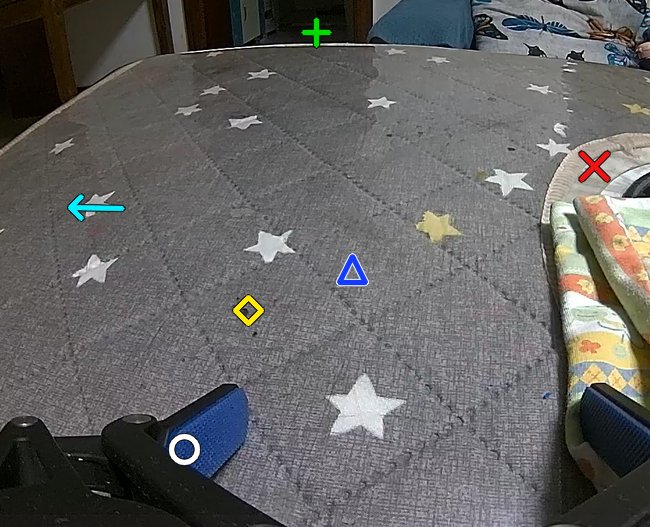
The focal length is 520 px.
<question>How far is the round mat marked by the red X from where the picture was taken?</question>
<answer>26.2 cm</answer>
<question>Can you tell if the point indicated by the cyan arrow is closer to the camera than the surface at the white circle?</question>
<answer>no</answer>
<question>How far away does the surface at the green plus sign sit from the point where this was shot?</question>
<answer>301.1 cm</answer>
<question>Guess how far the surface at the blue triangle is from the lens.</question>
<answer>20.9 cm</answer>
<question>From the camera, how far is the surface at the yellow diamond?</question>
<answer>19.6 cm</answer>
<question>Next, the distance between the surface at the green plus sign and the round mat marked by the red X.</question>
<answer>308.3 cm</answer>
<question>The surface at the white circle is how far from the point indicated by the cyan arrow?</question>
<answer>22.4 cm</answer>
